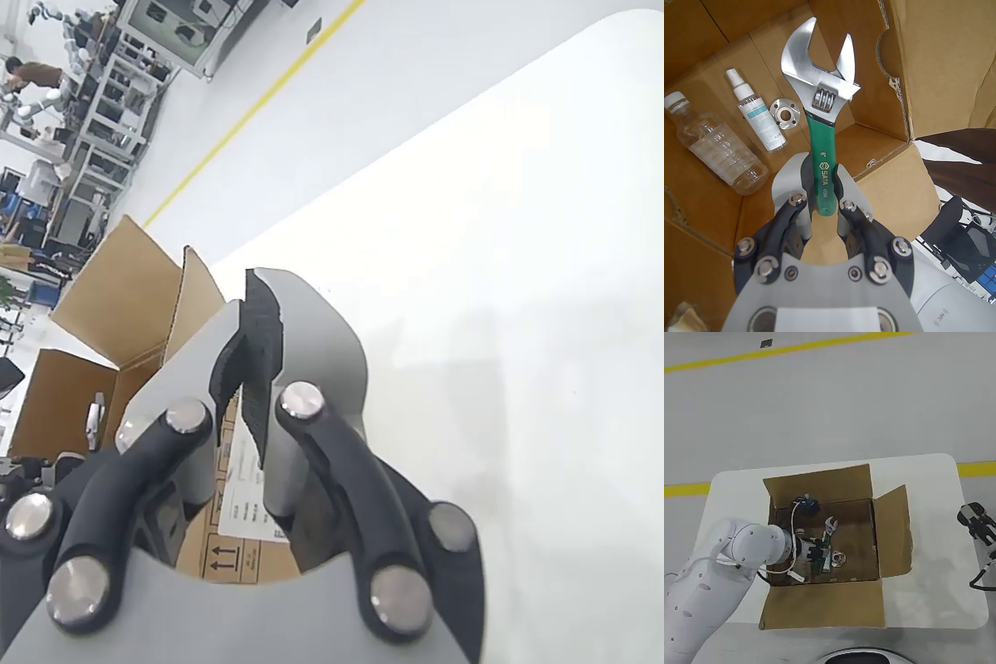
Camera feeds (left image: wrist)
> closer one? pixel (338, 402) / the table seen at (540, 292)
Pixel (338, 402)
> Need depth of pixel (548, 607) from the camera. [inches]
11.2 in
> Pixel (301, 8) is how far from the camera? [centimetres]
249.2 cm
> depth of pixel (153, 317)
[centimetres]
39.9 cm
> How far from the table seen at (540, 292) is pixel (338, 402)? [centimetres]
29.0 cm
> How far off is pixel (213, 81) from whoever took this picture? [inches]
134.1 in
